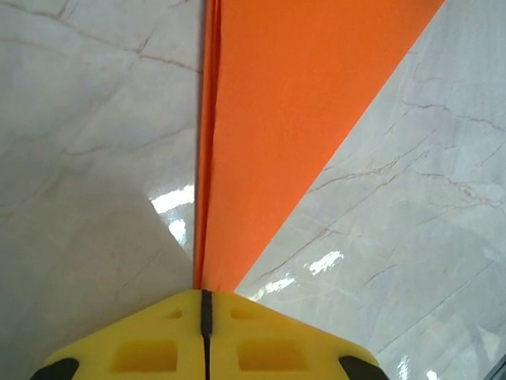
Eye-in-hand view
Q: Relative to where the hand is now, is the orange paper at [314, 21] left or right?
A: right
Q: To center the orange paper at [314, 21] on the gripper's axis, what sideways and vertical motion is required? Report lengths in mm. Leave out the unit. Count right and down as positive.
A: [25, -61]
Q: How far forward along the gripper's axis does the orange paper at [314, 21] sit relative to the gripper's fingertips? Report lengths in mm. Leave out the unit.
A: 29
